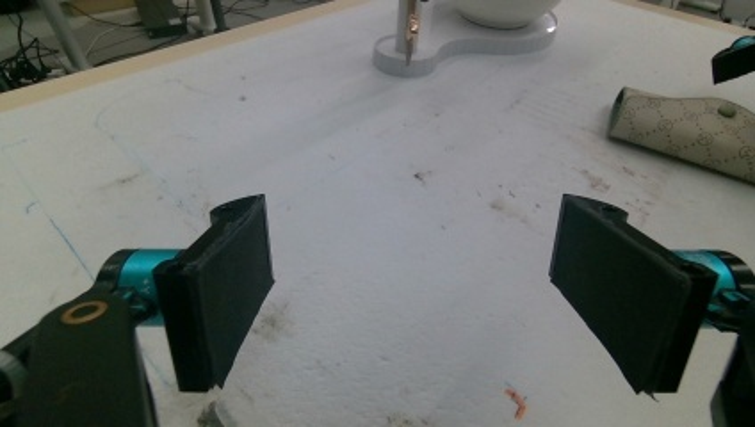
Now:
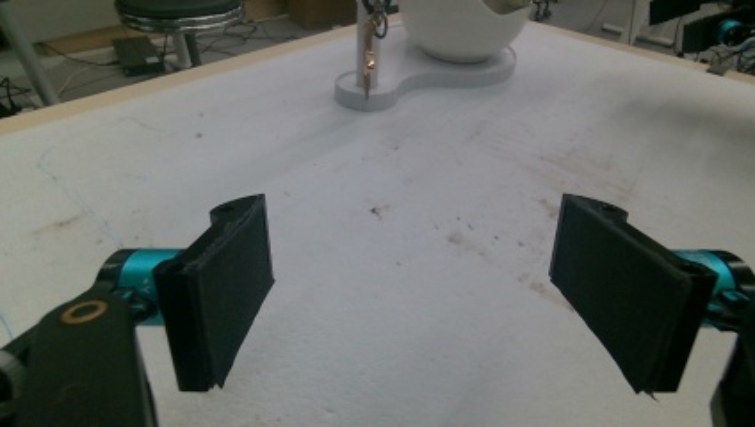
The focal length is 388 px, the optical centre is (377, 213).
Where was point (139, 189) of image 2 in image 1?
[191, 149]
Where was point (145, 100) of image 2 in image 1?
[187, 62]
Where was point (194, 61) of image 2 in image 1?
[219, 23]
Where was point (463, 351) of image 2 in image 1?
[507, 311]
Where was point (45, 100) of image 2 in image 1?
[73, 62]
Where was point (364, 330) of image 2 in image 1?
[412, 287]
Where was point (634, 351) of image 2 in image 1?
on the gripper
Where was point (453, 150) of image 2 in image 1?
[493, 118]
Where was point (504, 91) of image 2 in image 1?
[544, 59]
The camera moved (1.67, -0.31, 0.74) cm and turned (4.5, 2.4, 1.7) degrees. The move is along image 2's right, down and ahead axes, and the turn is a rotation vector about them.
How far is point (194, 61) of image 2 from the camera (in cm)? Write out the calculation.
Match in image 1: (219, 23)
Lens distortion: small
Without the rotation = (219, 23) rotated by (-4.5, -2.4, -1.7) degrees = (200, 61)
Disparity in x = 200 - 194 = 6 px, too small to triangulate
Estimated depth ≈ 113.3 cm
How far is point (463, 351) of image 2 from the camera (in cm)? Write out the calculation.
Match in image 1: (507, 311)
Lens distortion: small
Without the rotation = (507, 311) rotated by (-4.5, -2.4, -1.7) degrees = (495, 339)
Disparity in x = 495 - 463 = 32 px
Pixels from centre = 495 - 377 = 118 px
Depth = (focal length × move right - pixels from centre × move ahead) / disparity = (388 × 1.67 - 118 × 0.74) / 32 = (647.96 - 87.32) / 32 = 560.64 / 32 = 17.5 cm
